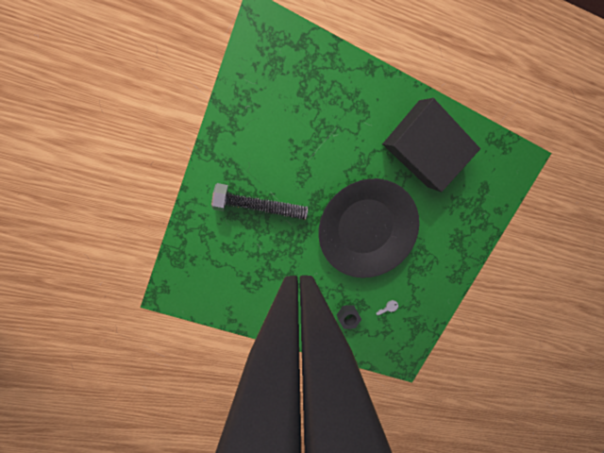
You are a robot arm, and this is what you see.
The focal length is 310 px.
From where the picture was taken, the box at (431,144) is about 40.3cm away.
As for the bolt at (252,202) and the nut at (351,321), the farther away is the nut.
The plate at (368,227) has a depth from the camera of 46.5cm.
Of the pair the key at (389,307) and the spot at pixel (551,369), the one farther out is the spot at pixel (551,369).
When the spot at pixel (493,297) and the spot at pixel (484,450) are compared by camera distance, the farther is the spot at pixel (484,450).
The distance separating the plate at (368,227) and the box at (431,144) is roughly 14.1cm.
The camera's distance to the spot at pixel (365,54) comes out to 39.8cm.
